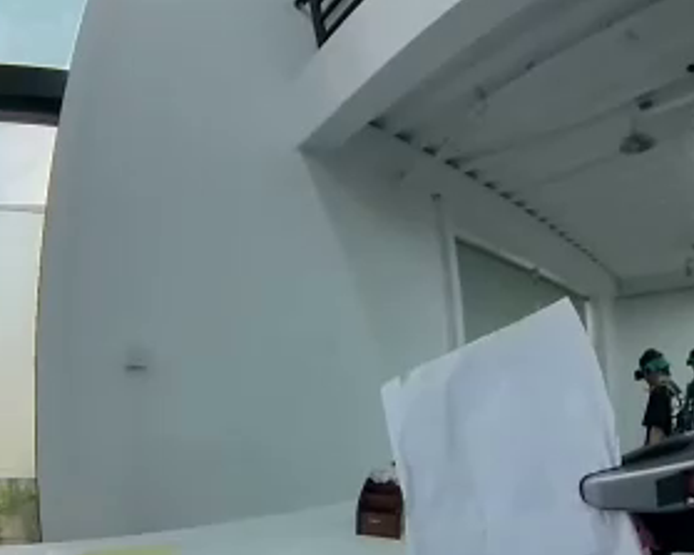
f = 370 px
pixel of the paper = column 513, row 481
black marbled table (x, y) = Not found.
